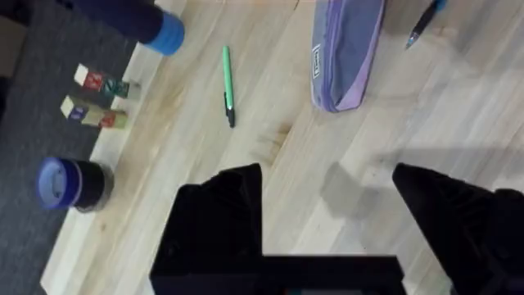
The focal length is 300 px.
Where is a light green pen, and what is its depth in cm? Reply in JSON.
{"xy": [228, 81], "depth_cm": 51.5}
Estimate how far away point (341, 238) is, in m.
0.42
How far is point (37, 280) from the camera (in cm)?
219.2
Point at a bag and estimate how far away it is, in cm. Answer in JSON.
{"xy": [348, 19], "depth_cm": 35.3}
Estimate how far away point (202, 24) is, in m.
0.56
